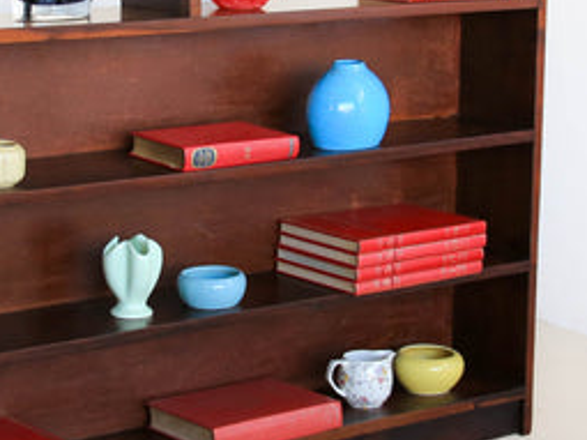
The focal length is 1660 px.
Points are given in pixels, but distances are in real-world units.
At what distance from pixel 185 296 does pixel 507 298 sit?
950 millimetres

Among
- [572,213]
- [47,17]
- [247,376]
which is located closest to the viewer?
[47,17]

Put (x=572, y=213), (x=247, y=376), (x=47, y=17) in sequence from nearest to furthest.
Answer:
(x=47, y=17), (x=247, y=376), (x=572, y=213)

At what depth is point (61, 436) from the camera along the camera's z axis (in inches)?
146

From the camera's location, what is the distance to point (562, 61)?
5.07m

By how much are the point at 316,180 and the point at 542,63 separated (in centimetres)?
61

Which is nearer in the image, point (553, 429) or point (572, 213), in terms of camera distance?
point (553, 429)

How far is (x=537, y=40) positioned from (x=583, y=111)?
110cm

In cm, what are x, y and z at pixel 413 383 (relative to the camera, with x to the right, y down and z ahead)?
(29, 39, 404)

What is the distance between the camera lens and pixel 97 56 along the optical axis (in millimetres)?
3621

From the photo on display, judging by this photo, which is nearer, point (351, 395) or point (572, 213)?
point (351, 395)

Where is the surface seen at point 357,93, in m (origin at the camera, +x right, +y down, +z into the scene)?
(0.14, -0.28, 3.74)

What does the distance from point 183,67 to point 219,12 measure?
0.75 ft

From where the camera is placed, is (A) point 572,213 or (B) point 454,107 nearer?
(B) point 454,107

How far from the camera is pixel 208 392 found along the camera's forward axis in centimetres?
388

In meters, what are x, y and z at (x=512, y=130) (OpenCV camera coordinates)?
(0.53, -0.22, 4.05)

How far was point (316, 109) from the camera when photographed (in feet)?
12.3

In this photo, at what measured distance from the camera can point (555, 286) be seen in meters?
5.21

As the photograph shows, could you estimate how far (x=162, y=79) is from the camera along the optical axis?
3734 mm

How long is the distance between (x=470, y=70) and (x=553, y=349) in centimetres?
110

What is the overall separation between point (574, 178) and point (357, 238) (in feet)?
4.91

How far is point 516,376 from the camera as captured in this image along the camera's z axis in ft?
13.7

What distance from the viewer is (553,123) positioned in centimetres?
513
